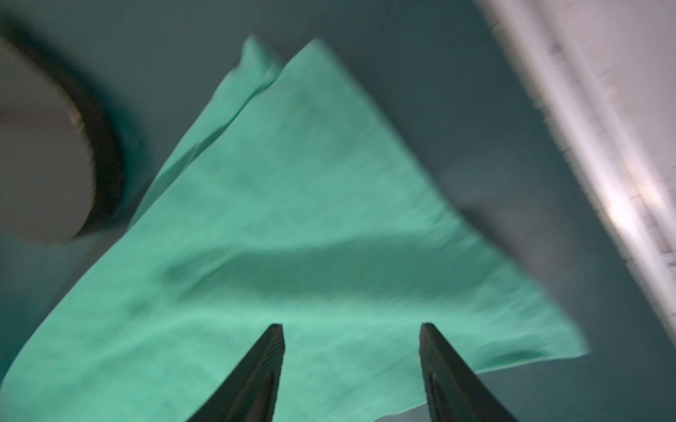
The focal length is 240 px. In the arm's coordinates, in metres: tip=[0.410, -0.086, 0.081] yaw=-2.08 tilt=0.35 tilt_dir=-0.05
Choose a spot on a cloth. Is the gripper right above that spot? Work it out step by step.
Cloth: at (296, 224)
Where the gripper would land: (357, 272)
Offset right in the image ≈ -0.042 m
Offset up in the image ≈ 0.029 m
Image right, in the arm's axes = (cos(yaw), sin(yaw)) = (cos(-2.08), sin(-2.08)) = (-0.487, -0.873)
Image up, in the arm's axes = (-sin(yaw), cos(yaw)) = (0.873, -0.487)
Move = offset right × image right + offset up × image up = -0.042 × (-0.487, -0.873) + 0.029 × (0.873, -0.487) = (0.046, 0.023) m
New position = tip + move = (0.410, -0.086) + (0.046, 0.023) = (0.456, -0.063) m
Distance to move = √(0.046² + 0.023²) = 0.051 m
Lined up (within 0.02 m)? 0.051 ≥ 0.02, so no
